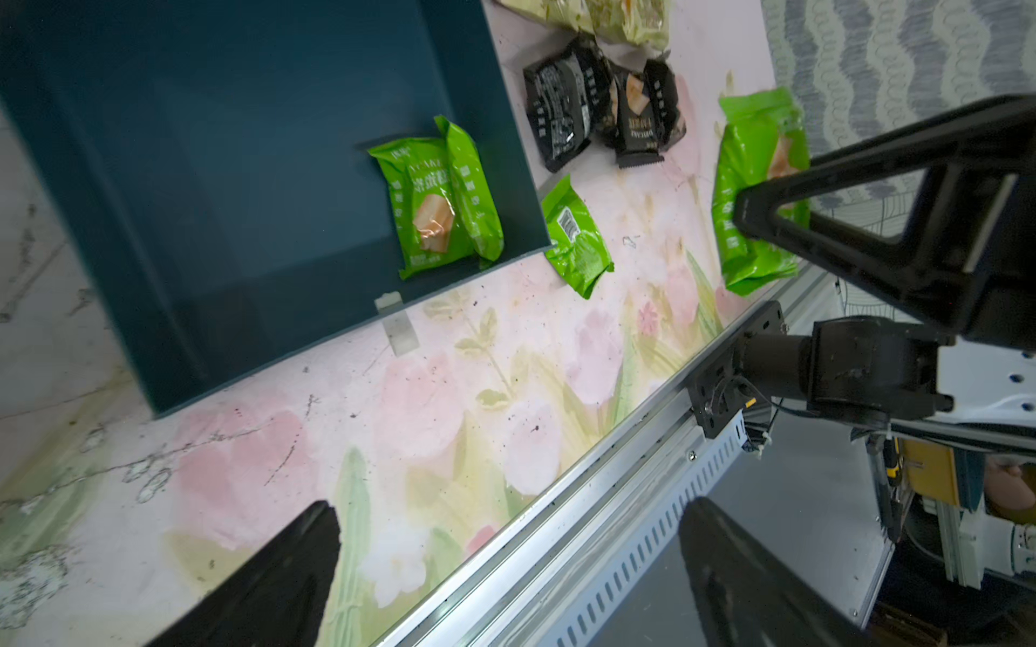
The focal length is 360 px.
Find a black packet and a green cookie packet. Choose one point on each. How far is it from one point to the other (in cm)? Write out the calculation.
Black packet: pixel (566, 82), depth ≈ 25.3 cm
Green cookie packet: pixel (580, 259), depth ≈ 27.4 cm
Difference in the image plane ≈ 11.3 cm
Depth difference = 27.4 − 25.3 = 2.1 cm
Straight-line distance = √(difference in the image plane² + depth difference²) = √(11.3² + 2.1²) = 11.5 cm
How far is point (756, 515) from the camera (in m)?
0.425
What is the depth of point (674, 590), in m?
0.351
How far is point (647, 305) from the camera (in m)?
0.341
